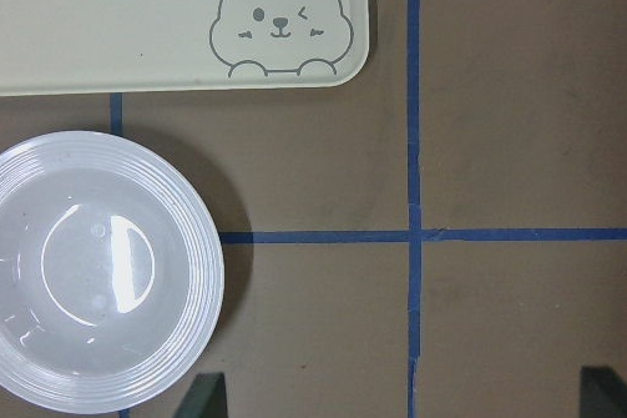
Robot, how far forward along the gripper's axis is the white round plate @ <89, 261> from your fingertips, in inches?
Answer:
Approx. 12.5in.
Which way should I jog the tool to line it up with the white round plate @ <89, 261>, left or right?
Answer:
Left.
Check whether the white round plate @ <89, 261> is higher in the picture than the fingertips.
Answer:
Yes.
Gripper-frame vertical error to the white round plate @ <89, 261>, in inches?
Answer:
1.7in down.
